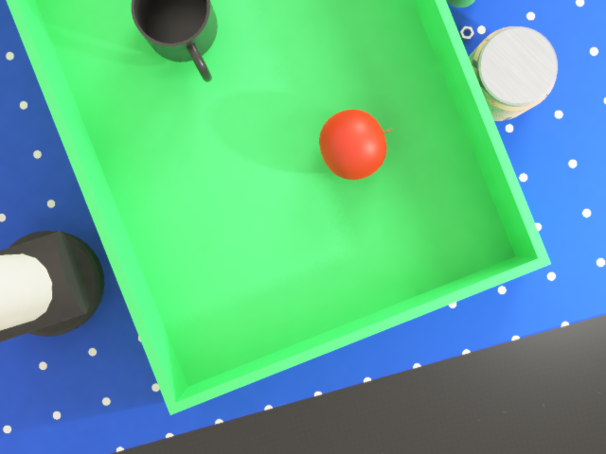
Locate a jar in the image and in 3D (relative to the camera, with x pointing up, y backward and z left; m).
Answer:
[514,70], at (0.153, -1.110, -0.207)

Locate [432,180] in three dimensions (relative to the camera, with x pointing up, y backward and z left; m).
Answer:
(0.051, -1.226, -0.140)

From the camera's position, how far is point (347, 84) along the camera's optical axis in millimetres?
1227

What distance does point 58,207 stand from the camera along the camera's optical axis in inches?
48.37

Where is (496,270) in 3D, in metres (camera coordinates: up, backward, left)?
(-0.045, -1.149, -0.196)

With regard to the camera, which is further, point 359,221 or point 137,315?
point 359,221

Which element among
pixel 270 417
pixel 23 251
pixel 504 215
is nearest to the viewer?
pixel 23 251

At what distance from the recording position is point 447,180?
122.6cm

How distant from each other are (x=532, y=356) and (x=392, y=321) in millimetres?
866

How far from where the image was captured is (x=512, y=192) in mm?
1109

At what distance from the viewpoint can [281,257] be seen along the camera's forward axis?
1225 mm

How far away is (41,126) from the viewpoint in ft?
4.034

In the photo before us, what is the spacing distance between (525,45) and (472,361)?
89.9cm

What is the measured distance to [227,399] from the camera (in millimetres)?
1227

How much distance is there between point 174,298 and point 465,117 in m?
0.366

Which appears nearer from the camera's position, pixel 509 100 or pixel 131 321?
pixel 509 100

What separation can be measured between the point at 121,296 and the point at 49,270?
16.4cm

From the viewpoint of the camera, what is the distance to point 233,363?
48.19 inches
